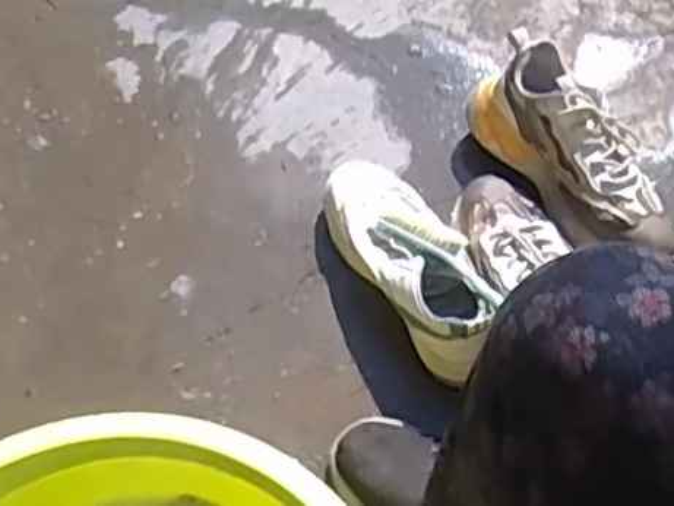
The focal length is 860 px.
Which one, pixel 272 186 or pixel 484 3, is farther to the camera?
pixel 484 3

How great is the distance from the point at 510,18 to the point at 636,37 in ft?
0.521

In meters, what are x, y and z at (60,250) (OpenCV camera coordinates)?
(-0.291, -0.002, 0.913)

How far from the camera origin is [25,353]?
2.792ft

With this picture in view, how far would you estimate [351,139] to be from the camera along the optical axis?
0.996 m

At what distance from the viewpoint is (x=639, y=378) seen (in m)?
0.344

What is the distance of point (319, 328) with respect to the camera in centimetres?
86.0

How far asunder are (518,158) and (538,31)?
0.255m

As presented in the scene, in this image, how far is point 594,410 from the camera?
1.157 feet

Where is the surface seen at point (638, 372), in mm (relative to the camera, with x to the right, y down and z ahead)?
(122, 48, 344)

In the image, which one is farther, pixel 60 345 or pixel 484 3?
pixel 484 3

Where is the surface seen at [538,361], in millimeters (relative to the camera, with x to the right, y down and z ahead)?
(88, 48, 373)

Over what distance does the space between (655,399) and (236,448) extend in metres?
0.333

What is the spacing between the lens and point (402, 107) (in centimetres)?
101.8

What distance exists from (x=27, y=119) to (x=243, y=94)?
25.3 cm

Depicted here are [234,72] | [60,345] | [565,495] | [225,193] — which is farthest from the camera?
[234,72]

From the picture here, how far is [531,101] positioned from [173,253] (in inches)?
15.90

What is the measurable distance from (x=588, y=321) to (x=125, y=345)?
591 millimetres

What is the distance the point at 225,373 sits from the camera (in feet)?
2.739

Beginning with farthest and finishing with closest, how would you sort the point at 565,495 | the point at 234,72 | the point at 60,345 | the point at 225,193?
the point at 234,72 > the point at 225,193 > the point at 60,345 > the point at 565,495

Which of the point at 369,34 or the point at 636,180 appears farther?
the point at 369,34

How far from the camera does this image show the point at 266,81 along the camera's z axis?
3.424 feet

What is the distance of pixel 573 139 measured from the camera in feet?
2.755
